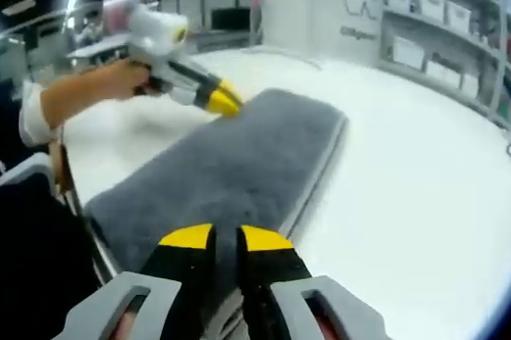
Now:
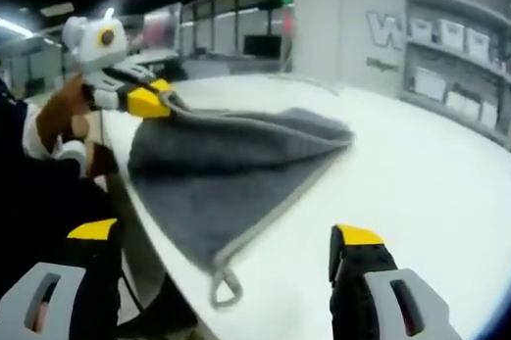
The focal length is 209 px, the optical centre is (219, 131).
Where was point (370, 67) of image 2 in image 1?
[345, 36]
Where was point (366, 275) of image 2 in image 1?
on the gripper
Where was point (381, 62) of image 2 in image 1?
[356, 31]
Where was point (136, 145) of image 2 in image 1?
moved
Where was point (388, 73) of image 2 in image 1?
[364, 42]
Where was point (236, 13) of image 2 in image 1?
out of view
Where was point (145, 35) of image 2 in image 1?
[106, 21]
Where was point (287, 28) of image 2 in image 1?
[256, 0]
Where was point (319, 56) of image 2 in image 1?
[291, 27]
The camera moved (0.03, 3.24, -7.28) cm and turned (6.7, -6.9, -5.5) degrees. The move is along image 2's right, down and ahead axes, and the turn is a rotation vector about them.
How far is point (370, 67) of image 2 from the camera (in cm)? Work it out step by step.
In image 1: (345, 36)
Lens distortion: too large to triangulate
Depth by eye ≈ 207.7 cm
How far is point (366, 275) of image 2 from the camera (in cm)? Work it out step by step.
In image 1: it moves with the camera, so can't triangulate
Depth by eye ≈ 5.5 cm
